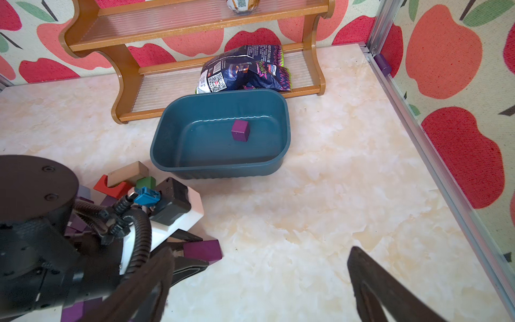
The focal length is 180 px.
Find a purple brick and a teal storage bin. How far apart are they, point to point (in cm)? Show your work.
Purple brick: pixel (240, 131), depth ~ 36.1 cm
Teal storage bin: pixel (195, 150), depth ~ 38.4 cm
Difference in the image plane ~ 10.3 cm
Depth difference = 38.4 - 36.1 = 2.3 cm
Straight-line distance = sqrt(difference in the image plane**2 + depth difference**2) = sqrt(10.3**2 + 2.3**2) = 10.6 cm
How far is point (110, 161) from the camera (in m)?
0.392
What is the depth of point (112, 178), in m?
0.336
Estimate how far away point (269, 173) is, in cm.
32.8
